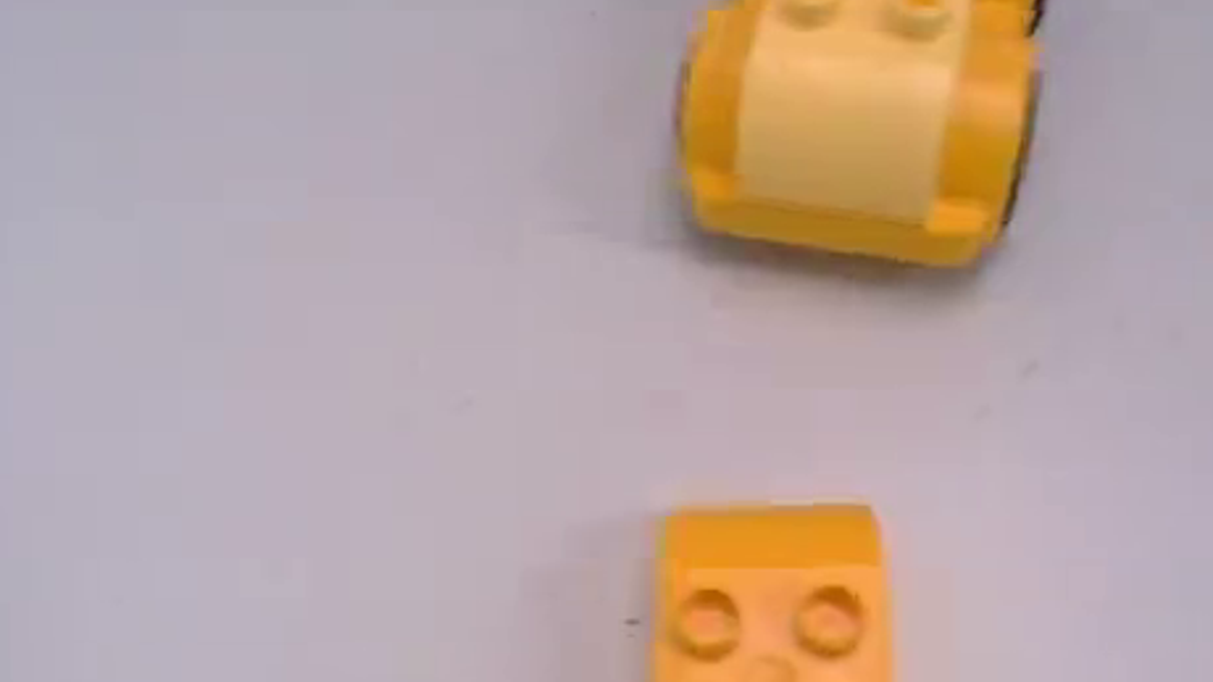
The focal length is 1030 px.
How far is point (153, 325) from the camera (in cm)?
19.1
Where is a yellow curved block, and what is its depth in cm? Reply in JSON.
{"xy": [859, 90], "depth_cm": 15.5}
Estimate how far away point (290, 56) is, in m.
0.216
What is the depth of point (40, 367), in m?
0.189
